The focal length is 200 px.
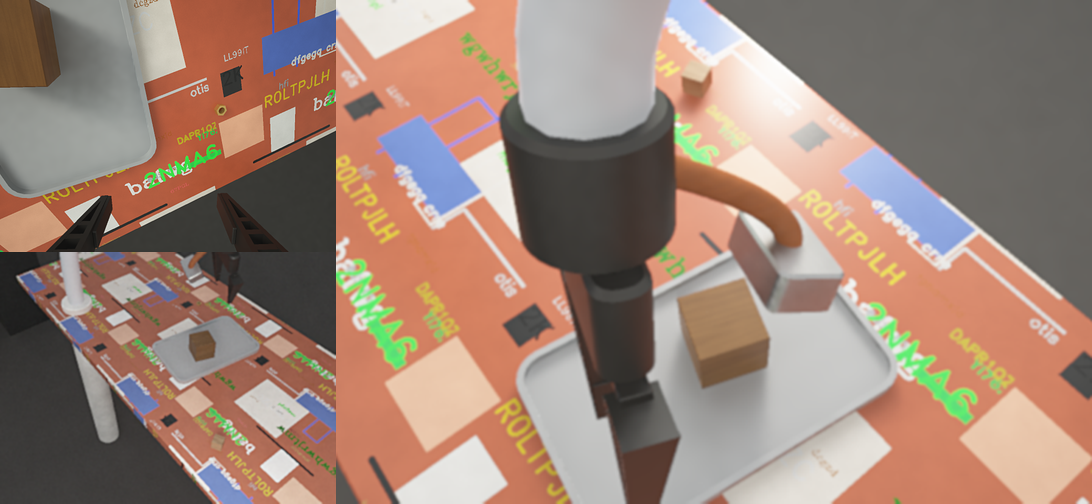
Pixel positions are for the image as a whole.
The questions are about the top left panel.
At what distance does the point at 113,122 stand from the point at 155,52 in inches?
3.40

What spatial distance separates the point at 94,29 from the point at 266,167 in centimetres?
153.6

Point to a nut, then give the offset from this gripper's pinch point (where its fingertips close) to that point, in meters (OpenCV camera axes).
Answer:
(222,110), offset (0.072, -0.071, 0.117)

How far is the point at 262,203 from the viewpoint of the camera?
1.601 meters

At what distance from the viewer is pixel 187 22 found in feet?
0.649

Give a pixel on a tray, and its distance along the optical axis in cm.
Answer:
(78,105), 19.5 cm

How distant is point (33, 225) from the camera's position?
237 millimetres

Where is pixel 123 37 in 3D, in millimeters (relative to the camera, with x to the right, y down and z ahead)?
(-42, -82, 183)

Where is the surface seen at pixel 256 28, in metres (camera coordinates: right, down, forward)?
(0.101, -0.111, 0.223)

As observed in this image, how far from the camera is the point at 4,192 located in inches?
8.28

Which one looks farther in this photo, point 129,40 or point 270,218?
point 270,218

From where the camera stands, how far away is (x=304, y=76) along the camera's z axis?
0.896ft

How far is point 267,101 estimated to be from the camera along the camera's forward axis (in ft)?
0.890

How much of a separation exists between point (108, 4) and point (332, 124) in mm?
386

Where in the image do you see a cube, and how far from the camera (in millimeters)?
(26, 45), 122 millimeters

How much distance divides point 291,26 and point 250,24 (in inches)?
2.36

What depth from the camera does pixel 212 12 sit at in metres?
0.201

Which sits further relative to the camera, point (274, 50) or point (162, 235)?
point (162, 235)

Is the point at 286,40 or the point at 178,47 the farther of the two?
the point at 286,40

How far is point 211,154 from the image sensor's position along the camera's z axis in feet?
0.915
